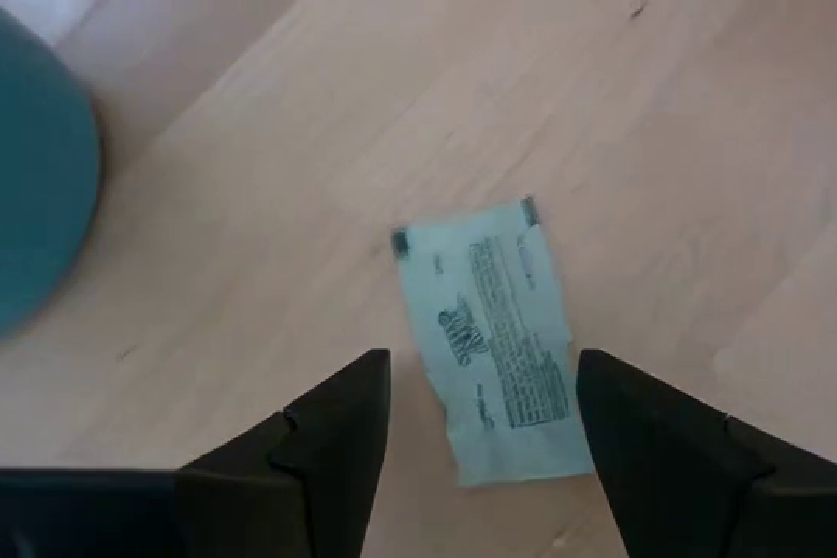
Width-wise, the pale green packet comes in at 0.035 m.
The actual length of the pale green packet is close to 0.064 m.
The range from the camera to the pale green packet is 0.125 m.
